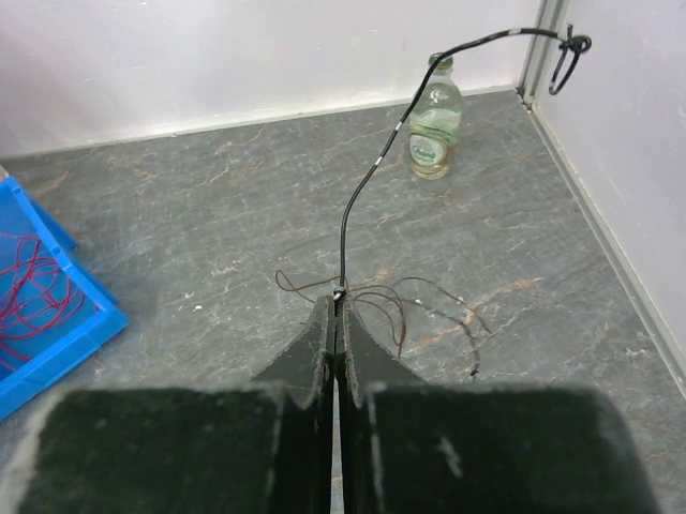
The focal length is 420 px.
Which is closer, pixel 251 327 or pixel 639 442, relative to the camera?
pixel 639 442

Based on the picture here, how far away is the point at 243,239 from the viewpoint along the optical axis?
56.8cm

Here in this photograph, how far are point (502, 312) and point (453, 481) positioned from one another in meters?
0.476

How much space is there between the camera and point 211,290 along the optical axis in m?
0.526

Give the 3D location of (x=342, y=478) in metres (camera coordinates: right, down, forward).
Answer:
(0.000, 0.033, 0.063)

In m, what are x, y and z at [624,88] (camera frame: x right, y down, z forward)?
(0.338, -0.202, 0.494)

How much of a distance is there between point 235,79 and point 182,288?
0.365 m

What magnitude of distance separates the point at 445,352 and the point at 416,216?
19.2 cm

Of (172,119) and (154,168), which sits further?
(172,119)

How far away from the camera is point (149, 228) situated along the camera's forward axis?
0.598 meters

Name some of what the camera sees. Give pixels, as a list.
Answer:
- black wire (361,186)

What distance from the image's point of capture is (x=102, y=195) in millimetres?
650

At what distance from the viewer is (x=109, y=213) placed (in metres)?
0.624

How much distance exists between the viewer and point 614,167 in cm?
52.5

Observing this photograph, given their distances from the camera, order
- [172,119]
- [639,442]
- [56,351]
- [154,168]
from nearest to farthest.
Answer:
[639,442]
[56,351]
[154,168]
[172,119]

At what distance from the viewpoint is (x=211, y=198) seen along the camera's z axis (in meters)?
0.620

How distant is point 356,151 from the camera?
2.125 ft

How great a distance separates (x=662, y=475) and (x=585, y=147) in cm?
41.1
